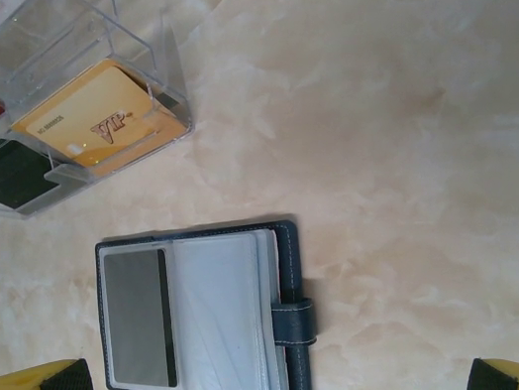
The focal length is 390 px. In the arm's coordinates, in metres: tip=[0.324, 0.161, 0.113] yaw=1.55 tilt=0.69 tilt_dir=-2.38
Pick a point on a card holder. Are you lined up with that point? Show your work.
Card holder: pixel (200, 328)
Spot straight below the gripper: (390, 309)
Offset right in the picture ≈ -0.105 m
Offset up in the picture ≈ -0.017 m
Picture right, in the arm's axes = (cos(yaw), sin(yaw)) = (cos(1.55), sin(1.55)) = (0.021, 1.000)
Picture up, in the arm's axes = (-sin(yaw), cos(yaw)) = (-1.000, 0.021)
Move = offset right × picture right + offset up × picture up = -0.105 × (0.021, 1.000) + (-0.017) × (-1.000, 0.021) = (0.015, -0.105) m
Target = tip + move = (0.324, 0.161) + (0.015, -0.105) = (0.339, 0.056) m
Distance to move = √(0.015² + (-0.105)²) = 0.106 m
Lined up (within 0.02 m)? 0.106 ≥ 0.02, so no
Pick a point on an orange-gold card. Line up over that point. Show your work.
Orange-gold card: pixel (95, 119)
Spot straight below the gripper: (390, 309)
Offset right in the picture ≈ -0.159 m
Offset up in the picture ≈ 0.104 m
Picture right, in the arm's axes = (cos(yaw), sin(yaw)) = (cos(1.55), sin(1.55)) = (0.021, 1.000)
Picture up, in the arm's axes = (-sin(yaw), cos(yaw)) = (-1.000, 0.021)
Move = offset right × picture right + offset up × picture up = -0.159 × (0.021, 1.000) + 0.104 × (-1.000, 0.021) = (-0.107, -0.157) m
Target = tip + move = (0.324, 0.161) + (-0.107, -0.157) = (0.217, 0.004) m
Distance to move = √((-0.107)² + (-0.157)²) = 0.190 m
Lined up before the move (within 0.02 m)? 0.190 ≥ 0.02, so no
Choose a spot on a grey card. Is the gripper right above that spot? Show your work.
Grey card: pixel (138, 317)
Spot straight below the gripper: (390, 309)
Offset right in the picture ≈ -0.156 m
Offset up in the picture ≈ -0.016 m
Picture right, in the arm's axes = (cos(yaw), sin(yaw)) = (cos(1.55), sin(1.55)) = (0.021, 1.000)
Picture up, in the arm's axes = (-sin(yaw), cos(yaw)) = (-1.000, 0.021)
Move = offset right × picture right + offset up × picture up = -0.156 × (0.021, 1.000) + (-0.016) × (-1.000, 0.021) = (0.013, -0.156) m
Target = tip + move = (0.324, 0.161) + (0.013, -0.156) = (0.337, 0.005) m
Distance to move = √(0.013² + (-0.156)²) = 0.157 m
Lined up (within 0.02 m)? 0.157 ≥ 0.02, so no
